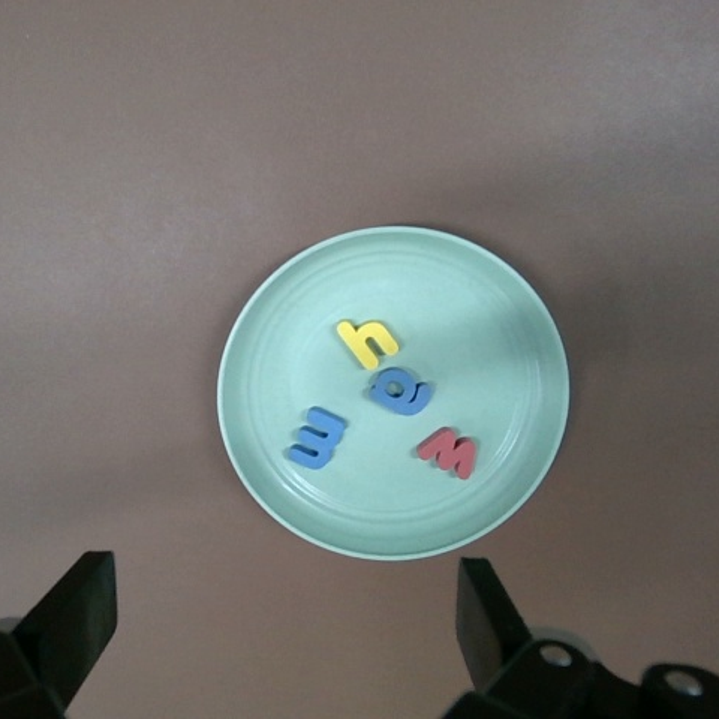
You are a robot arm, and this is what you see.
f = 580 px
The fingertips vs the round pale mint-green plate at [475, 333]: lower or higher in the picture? lower
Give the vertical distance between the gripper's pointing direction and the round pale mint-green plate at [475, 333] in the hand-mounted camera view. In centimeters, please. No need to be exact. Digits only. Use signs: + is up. +7
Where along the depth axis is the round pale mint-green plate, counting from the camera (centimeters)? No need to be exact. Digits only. 34
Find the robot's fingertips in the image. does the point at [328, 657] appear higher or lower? lower
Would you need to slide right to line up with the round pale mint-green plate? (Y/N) Y
